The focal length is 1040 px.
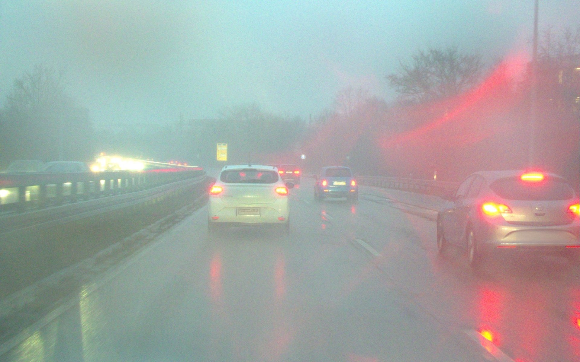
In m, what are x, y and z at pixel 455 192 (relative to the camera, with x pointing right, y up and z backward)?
(2.31, -0.21, -14.29)

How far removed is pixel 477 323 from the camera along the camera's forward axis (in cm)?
1420

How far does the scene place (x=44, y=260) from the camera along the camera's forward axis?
573 inches

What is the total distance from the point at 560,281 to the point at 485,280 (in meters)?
1.00

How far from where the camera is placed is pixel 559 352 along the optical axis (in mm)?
13931

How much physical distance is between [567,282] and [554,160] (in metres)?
1.66

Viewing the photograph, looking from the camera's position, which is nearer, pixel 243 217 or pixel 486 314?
pixel 486 314

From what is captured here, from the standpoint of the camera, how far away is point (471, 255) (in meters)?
14.4

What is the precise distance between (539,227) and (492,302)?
122 cm

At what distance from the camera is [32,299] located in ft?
37.0

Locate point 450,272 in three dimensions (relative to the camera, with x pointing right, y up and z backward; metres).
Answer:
(2.26, -1.32, -14.40)

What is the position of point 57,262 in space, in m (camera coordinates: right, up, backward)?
(-3.34, -1.22, -14.98)

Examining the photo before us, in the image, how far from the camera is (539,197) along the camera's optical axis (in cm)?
1425

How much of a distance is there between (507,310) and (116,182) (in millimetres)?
11829

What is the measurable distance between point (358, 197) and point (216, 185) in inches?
854

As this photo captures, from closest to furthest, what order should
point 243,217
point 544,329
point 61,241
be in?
point 544,329
point 61,241
point 243,217

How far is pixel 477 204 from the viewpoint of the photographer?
14236 millimetres

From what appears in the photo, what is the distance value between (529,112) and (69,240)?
8.38m

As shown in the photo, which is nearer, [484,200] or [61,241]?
[484,200]

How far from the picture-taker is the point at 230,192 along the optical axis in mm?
20574

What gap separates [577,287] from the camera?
1411cm

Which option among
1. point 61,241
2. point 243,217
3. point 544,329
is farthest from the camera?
point 243,217
